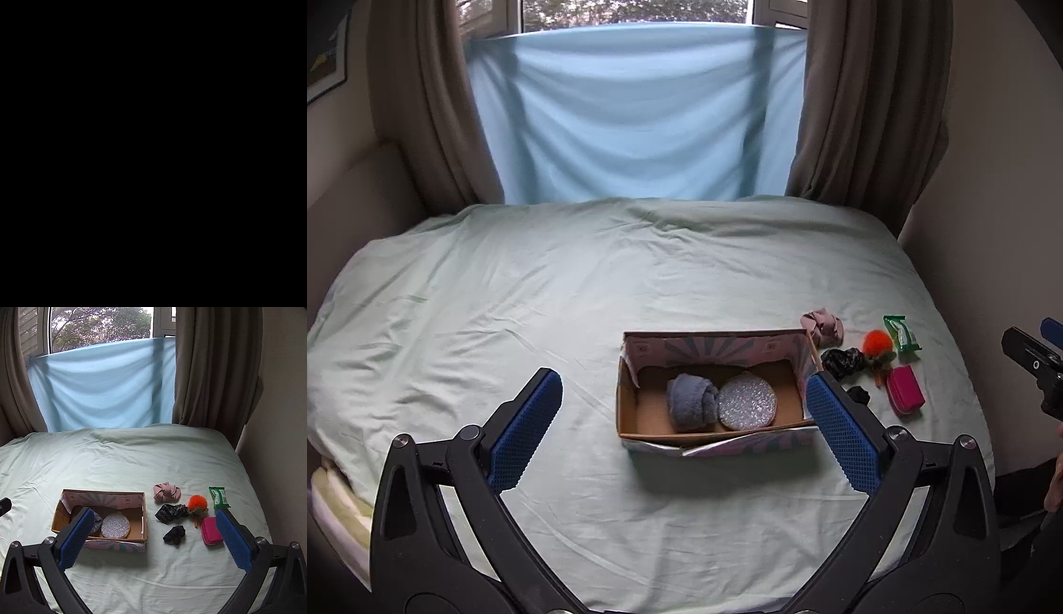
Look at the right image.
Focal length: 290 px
In this picture, how far from the camera is the spot at pixel (907, 320) in mm? -> 580
Can you tell how far the rolled blue-grey towel at (691, 402) is from the camera in mm? -> 402
From the camera, how far is the spot at pixel (611, 145) in mm? -> 949
quick check: the cardboard box at (634, 373) or the spot at pixel (863, 237) closer to cam? -> cardboard box at (634, 373)
What distance is the round glittery pouch at (746, 403) from the camera at in mm? -> 450
Given the spot at pixel (546, 145) and the spot at pixel (470, 258), return the one closer to the camera. -> spot at pixel (470, 258)
how far apart the round glittery pouch at (746, 403) and the cardboard box at (634, 373)
Report lengths in mm. -> 192
Say how far the rolled blue-grey towel at (691, 402) is from the spot at pixel (863, 237). Report lengths in mm. -> 741
